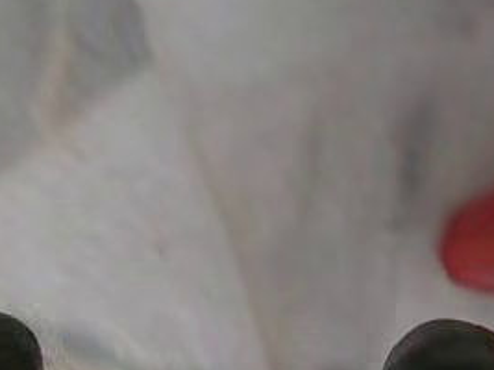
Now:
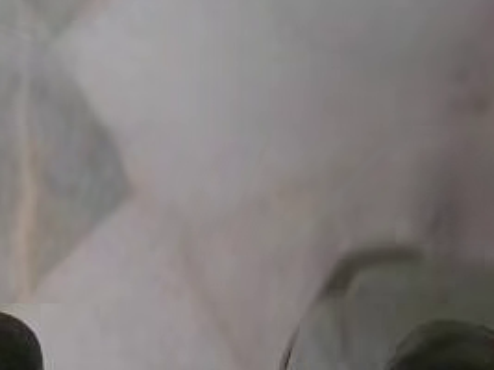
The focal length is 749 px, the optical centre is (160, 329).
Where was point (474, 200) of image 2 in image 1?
[446, 111]
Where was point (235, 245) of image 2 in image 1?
[235, 120]
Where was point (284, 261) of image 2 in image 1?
[275, 141]
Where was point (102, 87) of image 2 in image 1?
out of view
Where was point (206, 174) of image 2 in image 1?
[218, 55]
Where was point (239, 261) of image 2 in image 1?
[236, 135]
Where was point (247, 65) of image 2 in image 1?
out of view
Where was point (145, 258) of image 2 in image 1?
[155, 121]
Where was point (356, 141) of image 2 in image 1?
[352, 44]
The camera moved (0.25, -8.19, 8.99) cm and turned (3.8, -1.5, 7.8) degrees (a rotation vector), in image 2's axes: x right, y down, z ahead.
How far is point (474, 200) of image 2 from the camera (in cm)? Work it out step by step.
Same point in image 1: (446, 111)
Lens distortion: small
With the camera's turn undone = (446, 111) rotated by (-3.8, 1.5, -7.8) degrees = (434, 124)
Disparity in y = 124 - 200 = -76 px
Pixels from centre = 124 - 329 = -205 px
Depth = (focal length · move down - pixels from centre · move ahead) / disparity = (749 · (-8.19) - (-205) · 8.99) / (-76) = (-6134.31 - (-1842.95)) / (-76) = -4291.36 / (-76) = 56.5 cm
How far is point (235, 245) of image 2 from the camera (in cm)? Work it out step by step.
Same point in image 1: (235, 120)
Lens distortion: small
With the camera's turn undone = (235, 120) rotated by (-3.8, 1.5, -7.8) degrees = (228, 163)
Disparity in y = 163 - 245 = -82 px
Pixels from centre = 163 - 329 = -166 px
Depth = (focal length · move down - pixels from centre · move ahead) / disparity = (749 · (-8.19) - (-166) · 8.99) / (-82) = (-6134.31 - (-1492.34)) / (-82) = -4641.97 / (-82) = 56.6 cm
